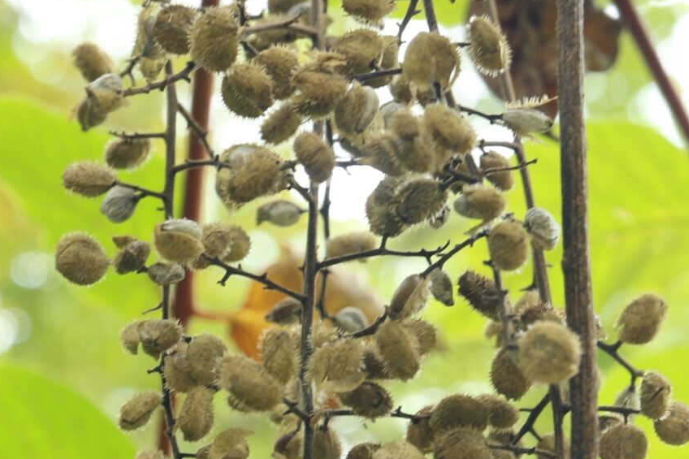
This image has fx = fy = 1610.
<question>Checking: how far is the fuzzy seed pod at x=215, y=38 from my camera right now in m?</question>
<answer>The fuzzy seed pod at x=215, y=38 is at a depth of 0.251 metres.</answer>
<question>What's the distance to the surface at x=287, y=62 from the camera position in m?</question>
<answer>In camera coordinates, the surface at x=287, y=62 has a depth of 0.253 metres.</answer>
<question>Along the viewing direction, how far away is the surface at x=246, y=383 in m?</question>
<answer>By my estimate, the surface at x=246, y=383 is 0.234 metres from the camera.</answer>
<question>Could you estimate how far the surface at x=261, y=375 is from the camera in m?</question>
<answer>The camera sees the surface at x=261, y=375 at a depth of 0.236 metres.</answer>
